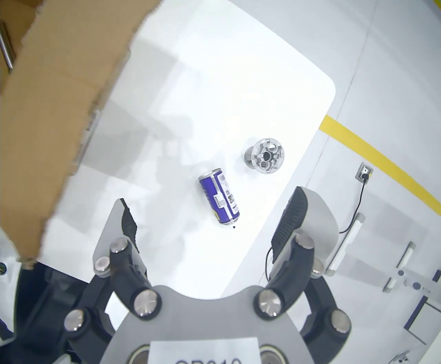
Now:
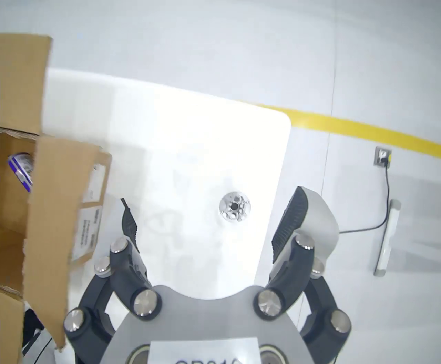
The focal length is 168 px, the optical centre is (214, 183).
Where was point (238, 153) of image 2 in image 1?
[277, 105]
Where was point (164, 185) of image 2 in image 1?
[185, 113]
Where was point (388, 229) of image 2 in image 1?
[348, 236]
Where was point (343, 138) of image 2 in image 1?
[339, 145]
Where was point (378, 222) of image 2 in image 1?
[342, 229]
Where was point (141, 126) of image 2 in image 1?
[177, 31]
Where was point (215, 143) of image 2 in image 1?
[256, 84]
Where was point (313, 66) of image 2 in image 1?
[335, 67]
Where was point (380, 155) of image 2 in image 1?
[362, 171]
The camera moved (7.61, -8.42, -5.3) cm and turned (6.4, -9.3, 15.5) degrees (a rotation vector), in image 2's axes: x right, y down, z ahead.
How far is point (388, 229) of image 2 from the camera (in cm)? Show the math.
Match in image 1: (348, 236)
Lens distortion: too large to triangulate
Depth ≈ 91.1 cm
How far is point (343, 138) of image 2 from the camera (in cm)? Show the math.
Match in image 1: (339, 145)
Lens distortion: too large to triangulate
Depth ≈ 93.3 cm
